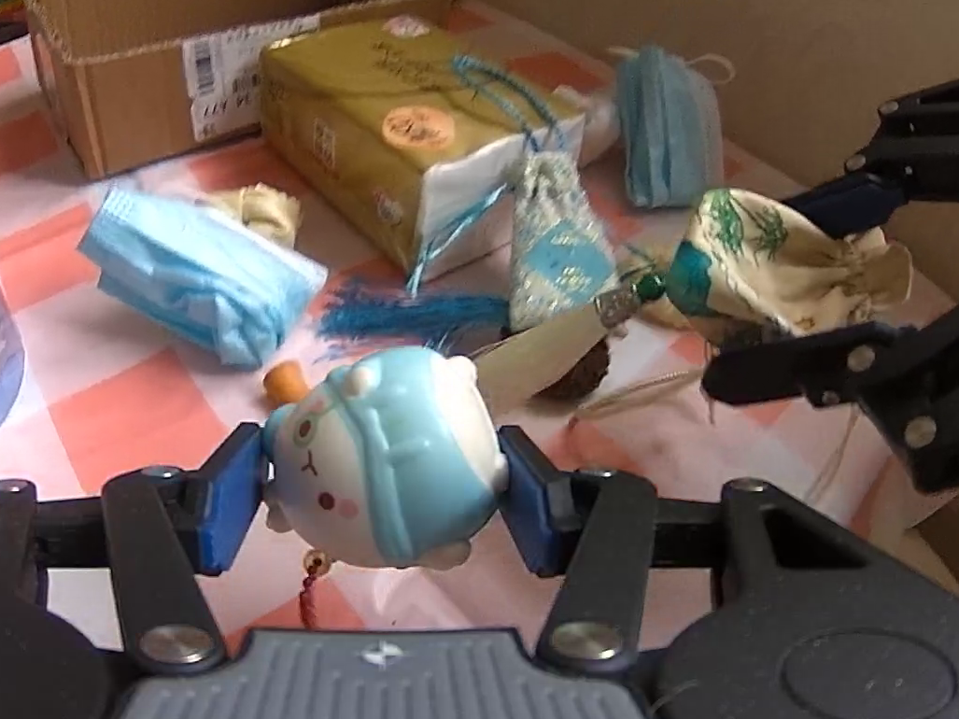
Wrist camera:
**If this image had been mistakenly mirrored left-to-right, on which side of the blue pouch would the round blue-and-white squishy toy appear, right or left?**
right

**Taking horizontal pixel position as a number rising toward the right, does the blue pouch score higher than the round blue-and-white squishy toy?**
yes

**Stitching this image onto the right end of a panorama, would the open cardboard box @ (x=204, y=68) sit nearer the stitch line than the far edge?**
yes

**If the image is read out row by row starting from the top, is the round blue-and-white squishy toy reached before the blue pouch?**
no

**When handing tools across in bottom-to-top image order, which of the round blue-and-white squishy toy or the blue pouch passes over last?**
the blue pouch

